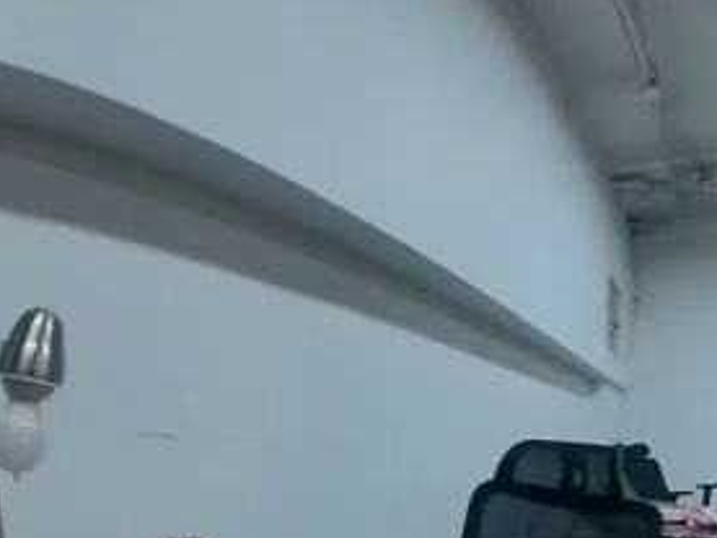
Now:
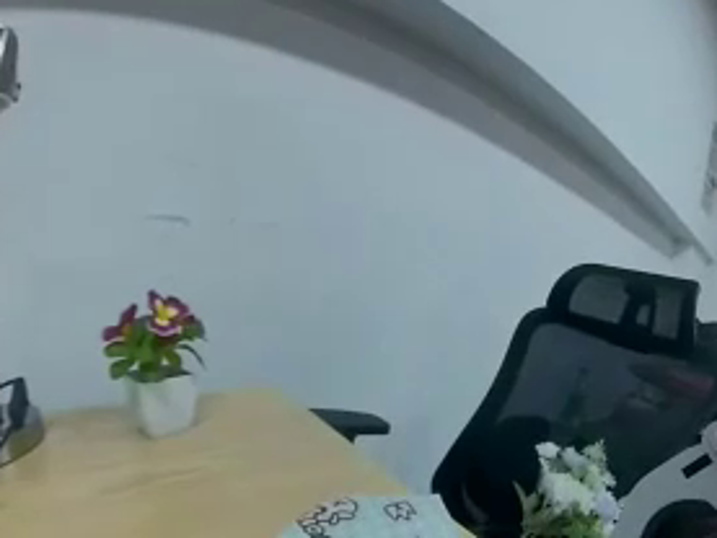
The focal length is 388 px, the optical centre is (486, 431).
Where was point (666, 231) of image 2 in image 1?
[581, 376]
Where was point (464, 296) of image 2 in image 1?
[417, 474]
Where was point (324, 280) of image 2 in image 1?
[296, 481]
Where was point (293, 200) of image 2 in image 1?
[267, 412]
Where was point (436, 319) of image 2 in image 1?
[394, 500]
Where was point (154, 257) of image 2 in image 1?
[144, 471]
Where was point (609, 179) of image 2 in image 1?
[527, 345]
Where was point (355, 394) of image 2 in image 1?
out of view
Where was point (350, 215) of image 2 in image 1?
[316, 421]
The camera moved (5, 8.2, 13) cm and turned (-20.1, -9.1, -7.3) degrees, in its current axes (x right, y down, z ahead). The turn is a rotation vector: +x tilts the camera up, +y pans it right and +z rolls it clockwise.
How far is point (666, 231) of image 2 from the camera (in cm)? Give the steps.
Same point in image 1: (581, 376)
Lens distortion: too large to triangulate
Depth ≈ 207.4 cm
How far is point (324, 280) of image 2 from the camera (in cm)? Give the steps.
Same point in image 1: (296, 481)
Lens distortion: too large to triangulate
Depth ≈ 77.5 cm
